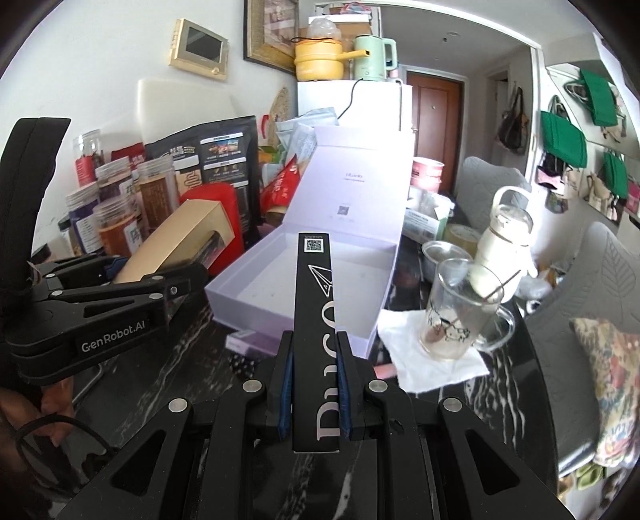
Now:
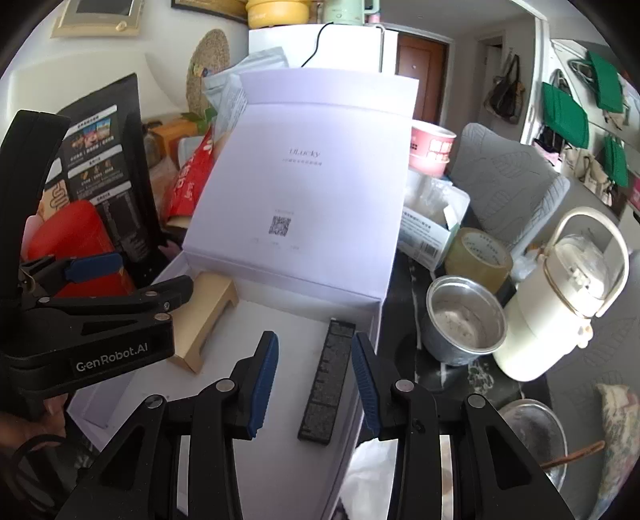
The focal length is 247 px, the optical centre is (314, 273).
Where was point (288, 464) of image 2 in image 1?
[349, 322]
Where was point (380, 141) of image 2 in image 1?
[395, 169]
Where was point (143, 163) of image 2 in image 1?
[255, 171]
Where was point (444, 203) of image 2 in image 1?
[435, 205]
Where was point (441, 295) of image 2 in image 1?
[433, 252]
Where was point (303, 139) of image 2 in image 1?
[353, 168]
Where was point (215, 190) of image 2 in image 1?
[303, 193]
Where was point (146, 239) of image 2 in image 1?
[250, 219]
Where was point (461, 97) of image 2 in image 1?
[476, 133]
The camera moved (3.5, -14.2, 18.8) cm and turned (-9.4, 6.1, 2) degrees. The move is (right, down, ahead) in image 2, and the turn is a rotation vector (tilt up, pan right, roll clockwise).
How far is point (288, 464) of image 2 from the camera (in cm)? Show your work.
Same point in image 1: (349, 322)
Lens distortion: too large to triangulate
Depth by eye ≈ 15.3 cm
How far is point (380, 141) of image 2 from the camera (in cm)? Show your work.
Same point in image 1: (395, 169)
Lens distortion: too large to triangulate
Depth by eye ≈ 23.9 cm
